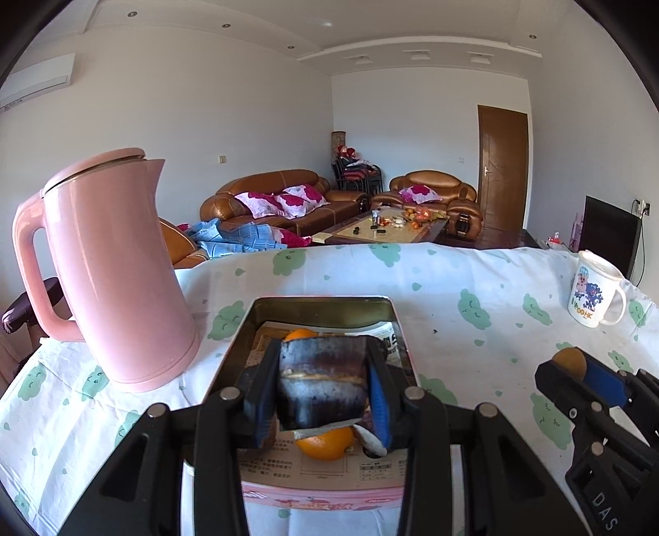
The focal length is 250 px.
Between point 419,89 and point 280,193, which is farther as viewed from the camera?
point 419,89

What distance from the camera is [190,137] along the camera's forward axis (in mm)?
2030

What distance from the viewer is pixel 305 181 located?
10.790 ft

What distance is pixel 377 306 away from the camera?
0.268m

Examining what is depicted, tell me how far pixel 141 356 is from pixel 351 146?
4.715m

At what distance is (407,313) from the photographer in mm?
306

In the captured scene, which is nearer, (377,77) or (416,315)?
(416,315)

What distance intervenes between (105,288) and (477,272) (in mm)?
449

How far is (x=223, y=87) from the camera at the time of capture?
2.110 m

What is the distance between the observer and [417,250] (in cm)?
34.0

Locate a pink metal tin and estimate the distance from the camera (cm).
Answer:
[321, 307], 28.2 cm

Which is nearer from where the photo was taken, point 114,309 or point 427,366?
point 114,309

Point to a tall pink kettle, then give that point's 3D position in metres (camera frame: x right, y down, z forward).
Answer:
[111,271], at (-0.186, -0.009, 0.164)

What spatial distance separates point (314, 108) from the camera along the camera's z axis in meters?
3.533

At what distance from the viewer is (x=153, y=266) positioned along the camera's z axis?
0.680 feet

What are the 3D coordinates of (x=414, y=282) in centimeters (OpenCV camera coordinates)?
(12.4, 0.1, 32.4)

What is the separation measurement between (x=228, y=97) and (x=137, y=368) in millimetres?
3172

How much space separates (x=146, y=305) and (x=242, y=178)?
2750mm

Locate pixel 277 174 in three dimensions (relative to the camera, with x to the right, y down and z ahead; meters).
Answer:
(-0.563, -1.360, 2.963)
